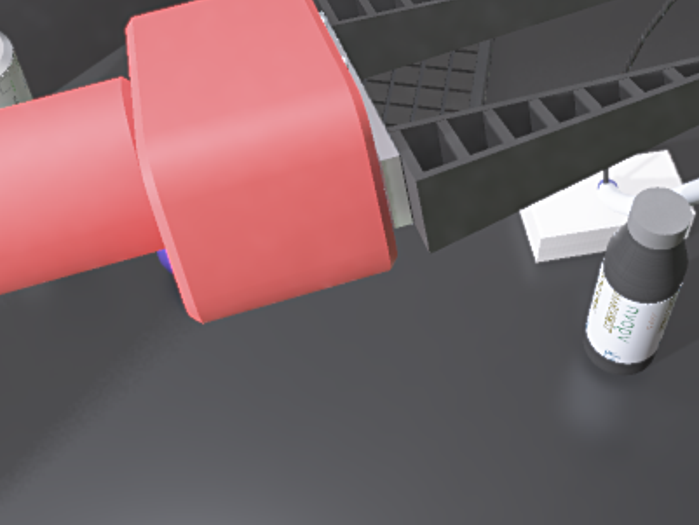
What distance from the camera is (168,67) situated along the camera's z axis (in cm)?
32.8

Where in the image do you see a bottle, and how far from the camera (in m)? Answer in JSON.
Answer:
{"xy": [638, 283], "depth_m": 0.586}

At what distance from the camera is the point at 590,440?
2.109 ft

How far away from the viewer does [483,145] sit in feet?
1.035

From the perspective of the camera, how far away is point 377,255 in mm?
310

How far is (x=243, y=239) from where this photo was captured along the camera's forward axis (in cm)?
29.9

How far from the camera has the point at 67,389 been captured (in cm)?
67.3

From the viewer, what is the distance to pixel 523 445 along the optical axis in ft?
2.109
